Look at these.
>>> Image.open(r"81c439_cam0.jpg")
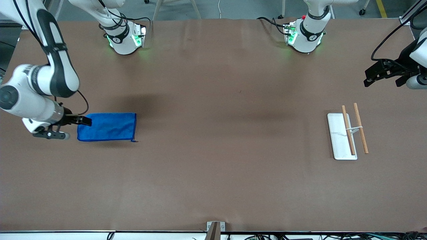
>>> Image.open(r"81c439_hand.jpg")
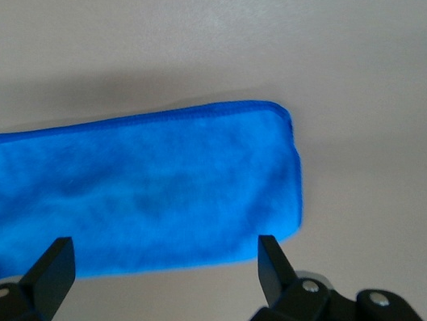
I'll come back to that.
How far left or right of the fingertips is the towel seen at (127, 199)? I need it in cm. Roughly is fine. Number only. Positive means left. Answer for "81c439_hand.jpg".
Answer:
4
